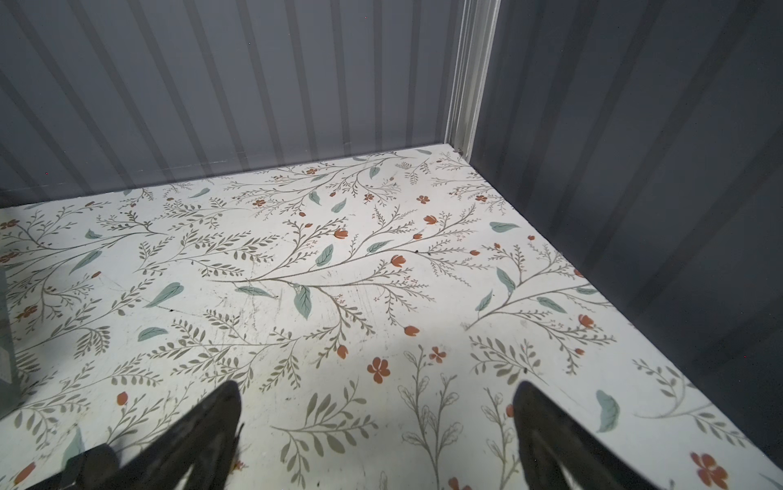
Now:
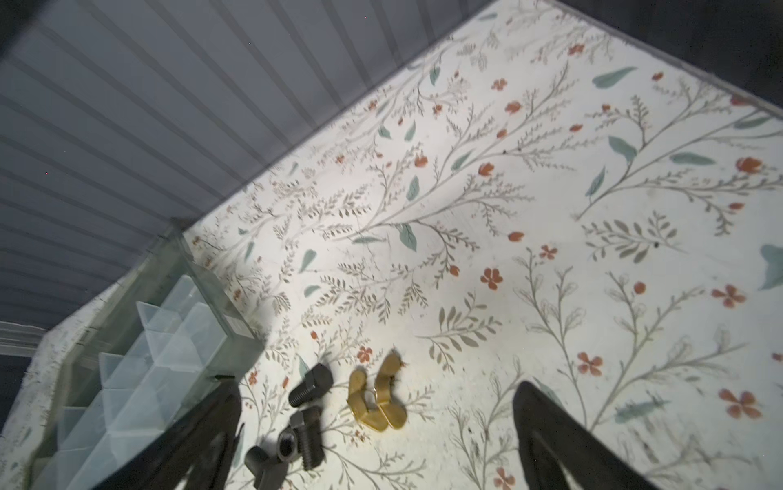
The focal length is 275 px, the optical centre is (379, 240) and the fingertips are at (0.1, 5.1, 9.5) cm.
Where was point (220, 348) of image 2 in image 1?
out of view
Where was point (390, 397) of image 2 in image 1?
out of view
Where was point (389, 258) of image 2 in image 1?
[273, 319]
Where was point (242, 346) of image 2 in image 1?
out of view
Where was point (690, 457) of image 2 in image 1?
out of view
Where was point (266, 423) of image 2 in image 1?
out of view
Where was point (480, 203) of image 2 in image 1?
[385, 289]
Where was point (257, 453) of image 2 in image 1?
out of view
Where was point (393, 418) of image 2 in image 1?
out of view
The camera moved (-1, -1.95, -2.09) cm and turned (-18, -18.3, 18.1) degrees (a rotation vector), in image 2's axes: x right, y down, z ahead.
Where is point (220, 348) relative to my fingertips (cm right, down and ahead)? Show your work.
Match in image 1: out of view, so can't triangulate
Depth ≈ 26.2 cm
Right of the camera ≈ -15.1 cm
Down from the camera ≈ 9.6 cm
From the fingertips = (right, down, depth) - fingertips = (-15.1, 9.6, 26.2) - (0.1, 5.1, 9.5) = (-15.2, 4.5, 16.7) cm
If I closed now, would that point be between the fingertips? no
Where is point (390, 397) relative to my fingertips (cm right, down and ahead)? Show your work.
Match in image 1: out of view, so can't triangulate
Depth ≈ 21.8 cm
Right of the camera ≈ 0.9 cm
Down from the camera ≈ 11.6 cm
From the fingertips = (right, down, depth) - fingertips = (0.9, 11.6, 21.8) - (0.1, 5.1, 9.5) = (0.8, 6.5, 12.3) cm
If I closed now, would that point be between the fingertips? no
